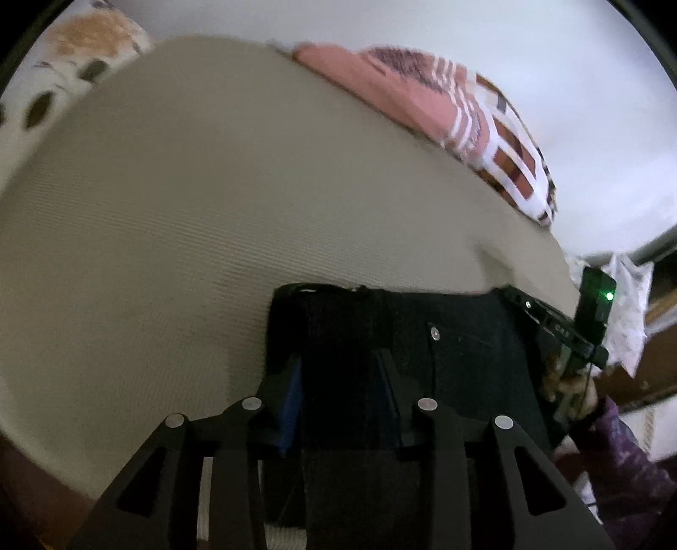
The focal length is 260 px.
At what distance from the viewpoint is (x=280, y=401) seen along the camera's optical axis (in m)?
0.08

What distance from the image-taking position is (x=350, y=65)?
0.29m

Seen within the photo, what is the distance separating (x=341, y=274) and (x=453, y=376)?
117 millimetres

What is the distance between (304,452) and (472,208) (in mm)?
387

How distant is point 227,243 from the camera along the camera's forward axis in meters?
0.17

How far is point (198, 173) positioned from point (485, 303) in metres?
0.30

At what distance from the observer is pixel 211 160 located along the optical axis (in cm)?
17.9

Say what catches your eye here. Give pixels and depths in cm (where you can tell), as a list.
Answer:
- purple patterned sleeve [622,457]
- beige mattress [212,212]: 16.6 cm

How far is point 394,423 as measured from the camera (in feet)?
0.23

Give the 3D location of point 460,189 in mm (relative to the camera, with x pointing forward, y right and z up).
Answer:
(355, 189, 151)

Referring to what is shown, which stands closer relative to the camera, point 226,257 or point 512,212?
point 226,257

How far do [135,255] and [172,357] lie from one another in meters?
0.07

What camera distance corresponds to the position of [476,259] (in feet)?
1.00

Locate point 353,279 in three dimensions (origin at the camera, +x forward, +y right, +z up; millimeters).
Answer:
(202, 11, 5)

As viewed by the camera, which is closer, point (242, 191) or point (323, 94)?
point (242, 191)

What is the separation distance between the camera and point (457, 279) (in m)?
0.27

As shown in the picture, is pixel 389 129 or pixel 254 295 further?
pixel 389 129

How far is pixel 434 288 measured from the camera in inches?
9.63
